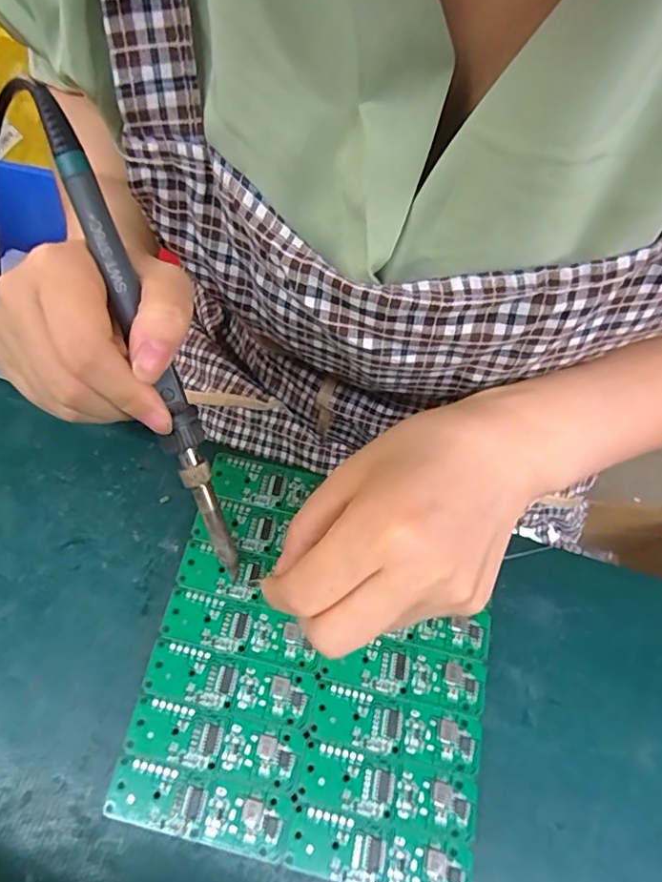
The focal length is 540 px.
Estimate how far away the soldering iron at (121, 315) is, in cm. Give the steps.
Opposite edges: (32, 81), (238, 569)
Actual span across the line of sight ≈ 21.0 cm
Apparent span = √((238 − 32)² + (569 − 81)²) = 530 px
Depth = focal length × actual span / apparent span = 540 × 21.0 / 530 = 21.4 cm
